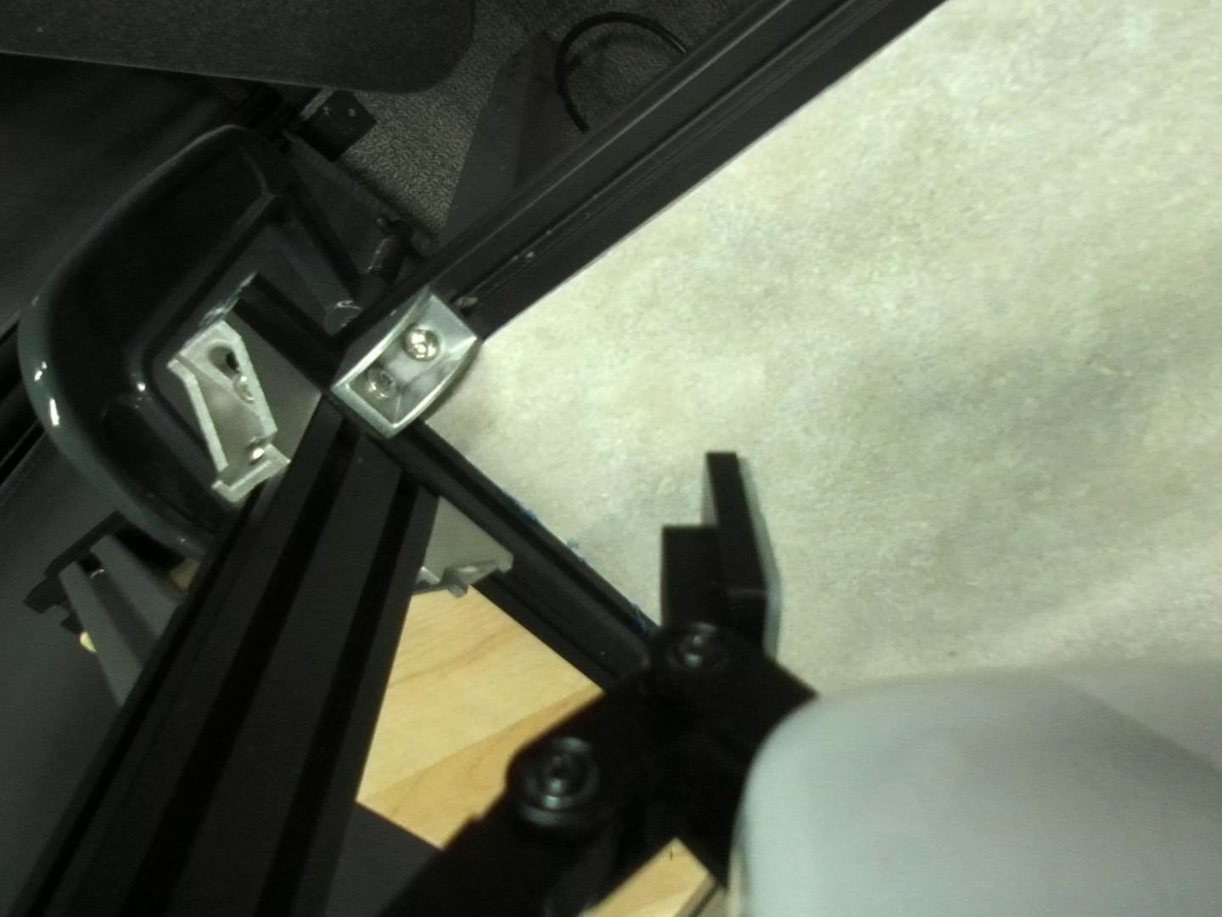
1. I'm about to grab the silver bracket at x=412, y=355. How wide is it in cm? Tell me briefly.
About 2.3 centimeters, judging by the image.
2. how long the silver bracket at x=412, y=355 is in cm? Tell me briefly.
3.4 centimeters or so.
